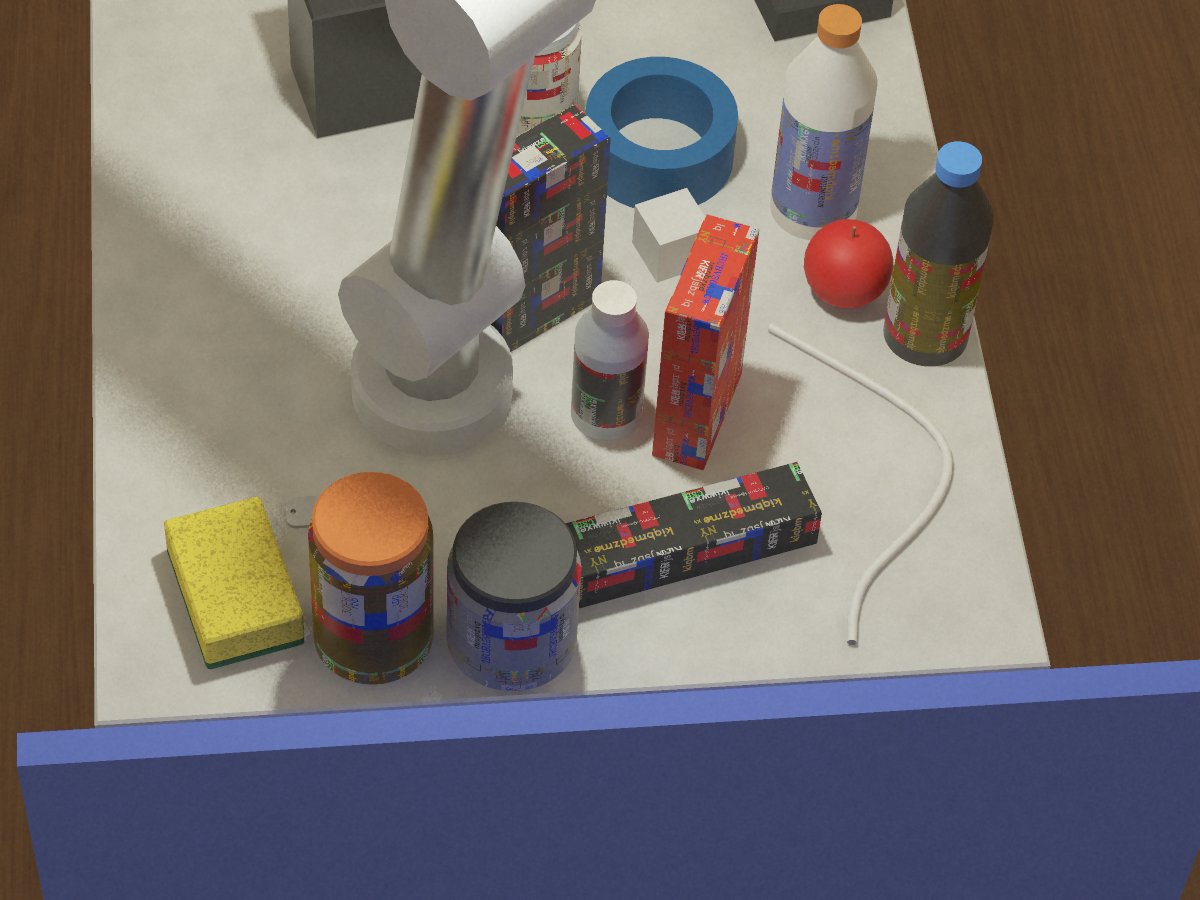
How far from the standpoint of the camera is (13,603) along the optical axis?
325.8 centimetres

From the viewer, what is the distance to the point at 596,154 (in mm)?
2177

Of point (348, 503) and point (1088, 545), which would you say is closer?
point (348, 503)

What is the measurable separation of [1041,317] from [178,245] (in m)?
1.451

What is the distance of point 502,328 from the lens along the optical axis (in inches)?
88.62

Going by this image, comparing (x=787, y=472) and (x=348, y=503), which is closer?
(x=348, y=503)

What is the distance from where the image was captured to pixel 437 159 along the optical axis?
1.988 metres

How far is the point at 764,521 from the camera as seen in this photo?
2.154m

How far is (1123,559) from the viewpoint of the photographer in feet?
10.984

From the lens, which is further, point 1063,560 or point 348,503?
point 1063,560

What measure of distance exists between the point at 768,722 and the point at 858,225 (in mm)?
688

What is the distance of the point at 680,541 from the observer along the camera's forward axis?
2.142 meters

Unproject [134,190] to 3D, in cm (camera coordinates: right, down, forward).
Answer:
(-34.3, -19.1, 235.8)

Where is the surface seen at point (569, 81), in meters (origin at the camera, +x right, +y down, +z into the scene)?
(-0.022, -0.266, 2.311)

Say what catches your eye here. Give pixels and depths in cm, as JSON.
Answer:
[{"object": "bottle", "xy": [824, 127], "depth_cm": 225.9}]

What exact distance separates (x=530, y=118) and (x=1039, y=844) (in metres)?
0.751

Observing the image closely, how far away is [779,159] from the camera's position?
91.28 inches

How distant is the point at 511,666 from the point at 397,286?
26.2 centimetres
